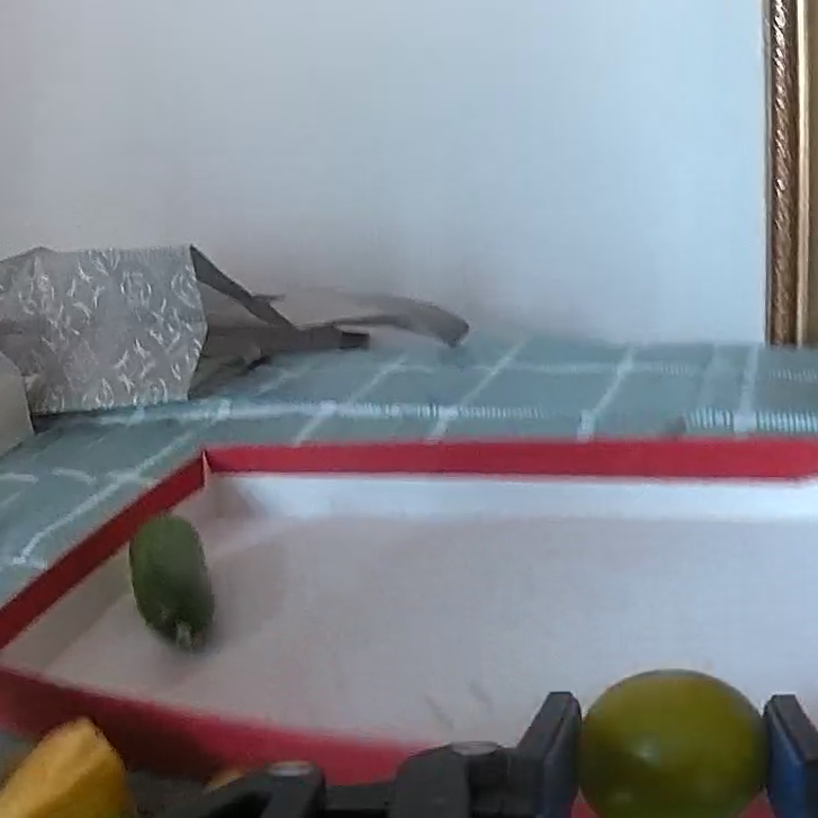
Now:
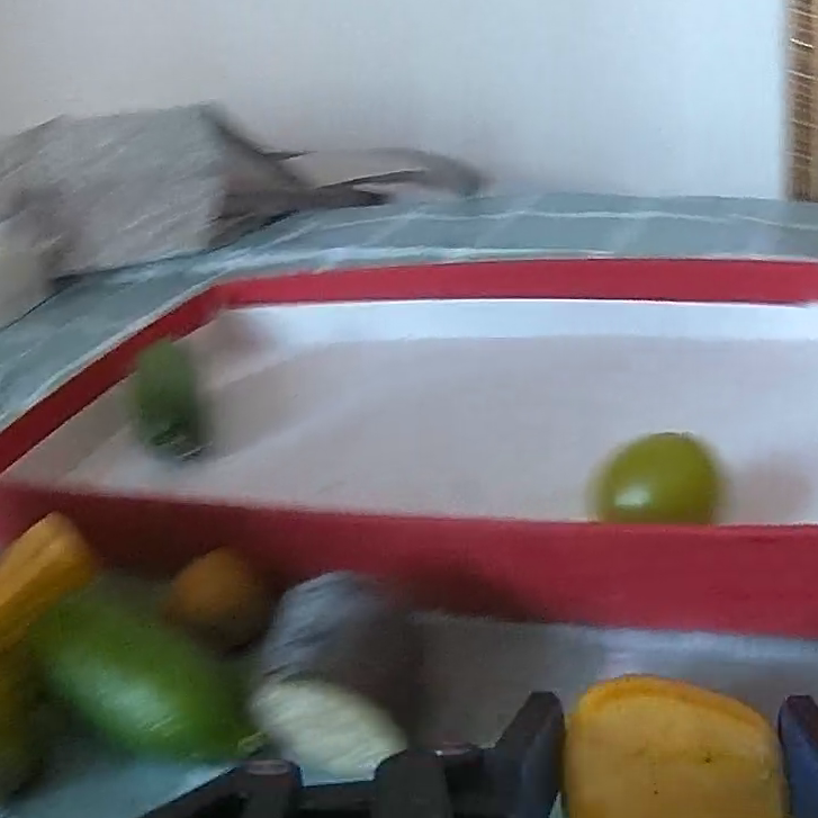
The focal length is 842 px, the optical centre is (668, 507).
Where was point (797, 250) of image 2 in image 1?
[787, 407]
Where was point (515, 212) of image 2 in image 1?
[501, 363]
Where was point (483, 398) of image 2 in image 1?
[487, 587]
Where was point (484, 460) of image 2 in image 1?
[494, 658]
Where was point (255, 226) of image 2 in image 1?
[239, 370]
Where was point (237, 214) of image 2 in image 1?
[220, 354]
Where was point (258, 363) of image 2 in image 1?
[253, 536]
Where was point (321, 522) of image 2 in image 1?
[345, 747]
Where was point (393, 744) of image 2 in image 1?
out of view
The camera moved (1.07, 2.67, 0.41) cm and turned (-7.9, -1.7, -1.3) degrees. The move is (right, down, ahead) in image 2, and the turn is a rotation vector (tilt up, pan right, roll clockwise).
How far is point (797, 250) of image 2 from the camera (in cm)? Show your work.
Match in image 1: (787, 407)
Lens distortion: too large to triangulate
Depth ≈ 48.7 cm
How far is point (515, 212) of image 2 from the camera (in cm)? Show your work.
Match in image 1: (501, 363)
Lens distortion: too large to triangulate
Depth ≈ 58.5 cm
